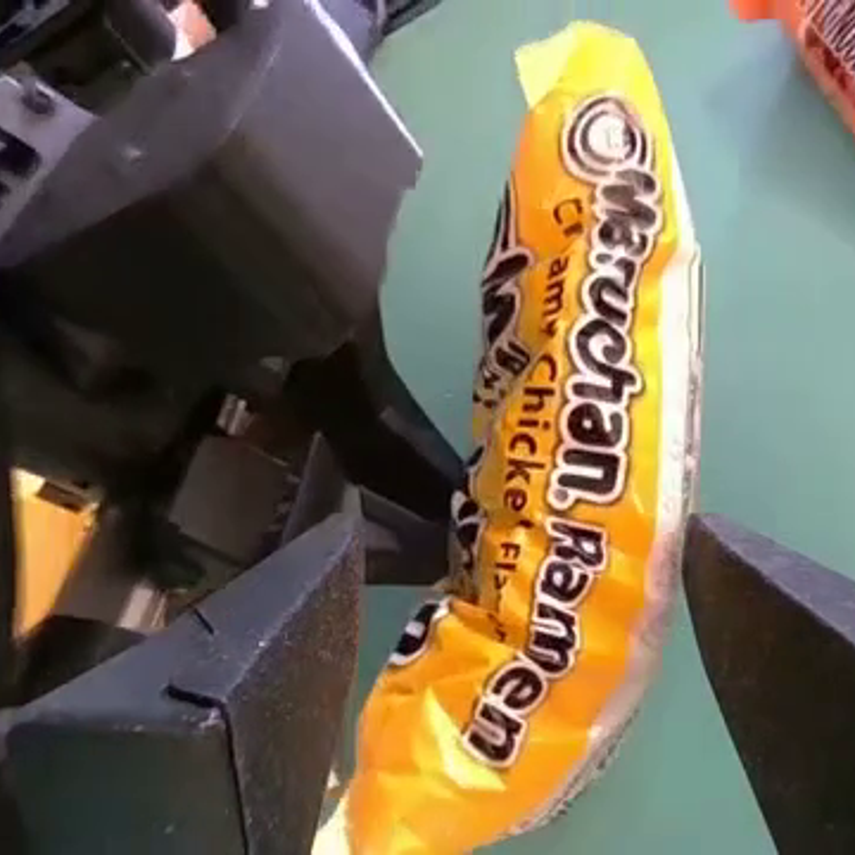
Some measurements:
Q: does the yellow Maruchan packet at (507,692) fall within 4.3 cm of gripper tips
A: Yep.
